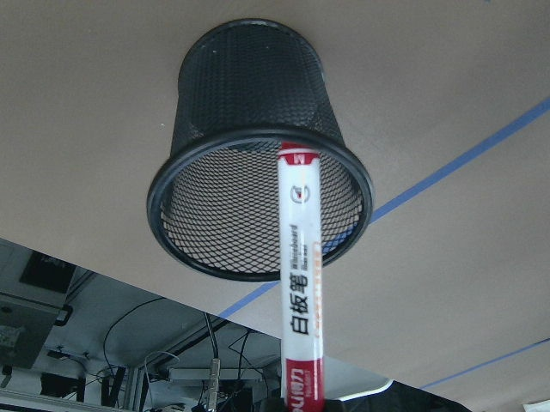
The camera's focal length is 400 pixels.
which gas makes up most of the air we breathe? nitrogen
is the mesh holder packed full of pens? no, it looks empty inside
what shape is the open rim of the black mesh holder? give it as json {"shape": "round"}
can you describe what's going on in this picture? a red and white whiteboard marker is in front of a black mesh pen holder on a plain tan surface with blue lines on it. past the edge of the surface there's a cluttered area with cables and some equipment.
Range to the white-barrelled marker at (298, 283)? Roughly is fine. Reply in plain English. The white-barrelled marker at (298, 283) has a depth from the camera of 118 mm.
